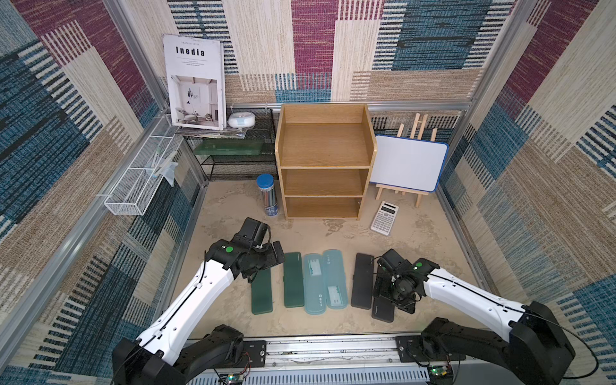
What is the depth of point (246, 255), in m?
0.544
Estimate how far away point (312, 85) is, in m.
0.910
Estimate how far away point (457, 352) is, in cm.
60.5
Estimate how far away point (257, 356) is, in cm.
74.2
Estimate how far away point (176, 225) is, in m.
1.030
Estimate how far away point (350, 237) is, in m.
1.012
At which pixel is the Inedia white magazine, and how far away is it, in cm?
(197, 80), 79.5 cm
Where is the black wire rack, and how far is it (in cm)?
(255, 155), 95.9 cm
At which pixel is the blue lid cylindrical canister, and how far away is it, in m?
(265, 182), 0.938 m
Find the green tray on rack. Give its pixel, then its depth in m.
(208, 147), 1.008 m
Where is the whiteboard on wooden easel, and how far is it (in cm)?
(414, 165), 101.1 cm
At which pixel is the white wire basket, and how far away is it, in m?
(129, 196), 0.708 m
